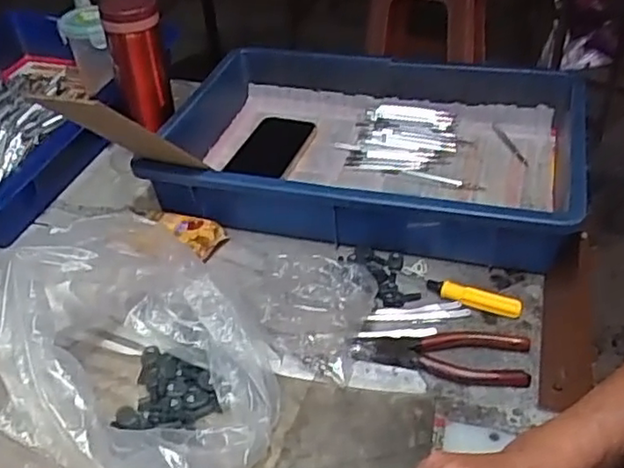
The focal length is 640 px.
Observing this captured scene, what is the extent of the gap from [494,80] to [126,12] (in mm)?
396

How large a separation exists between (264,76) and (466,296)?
0.410 metres

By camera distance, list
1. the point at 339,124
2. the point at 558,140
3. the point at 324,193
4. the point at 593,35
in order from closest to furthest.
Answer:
the point at 324,193 → the point at 558,140 → the point at 339,124 → the point at 593,35

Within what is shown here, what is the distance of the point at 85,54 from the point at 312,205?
41.9 centimetres

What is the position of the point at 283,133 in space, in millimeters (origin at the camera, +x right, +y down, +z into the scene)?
(-34, -119, 766)

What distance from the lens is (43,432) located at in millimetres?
423

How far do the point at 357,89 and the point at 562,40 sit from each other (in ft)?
3.868

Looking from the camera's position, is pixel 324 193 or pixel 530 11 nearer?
pixel 324 193

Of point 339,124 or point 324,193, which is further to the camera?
point 339,124

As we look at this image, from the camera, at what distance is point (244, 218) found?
25.35 inches

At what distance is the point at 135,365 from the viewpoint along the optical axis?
0.538 meters

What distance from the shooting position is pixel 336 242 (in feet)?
2.051

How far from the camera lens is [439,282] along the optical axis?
570mm

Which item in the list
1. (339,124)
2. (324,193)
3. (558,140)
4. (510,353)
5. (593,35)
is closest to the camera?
(510,353)

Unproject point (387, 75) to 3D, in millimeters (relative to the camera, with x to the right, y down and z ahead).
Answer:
(88, -185, 752)

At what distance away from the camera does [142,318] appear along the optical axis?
535mm

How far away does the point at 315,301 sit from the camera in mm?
558

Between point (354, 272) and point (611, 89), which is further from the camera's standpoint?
point (611, 89)

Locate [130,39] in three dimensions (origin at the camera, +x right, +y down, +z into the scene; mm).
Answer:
(-187, -201, 664)

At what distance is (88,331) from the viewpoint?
0.563 metres

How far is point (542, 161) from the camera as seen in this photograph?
677 mm

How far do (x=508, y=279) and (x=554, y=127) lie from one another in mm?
227

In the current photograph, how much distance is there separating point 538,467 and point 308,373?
0.192m
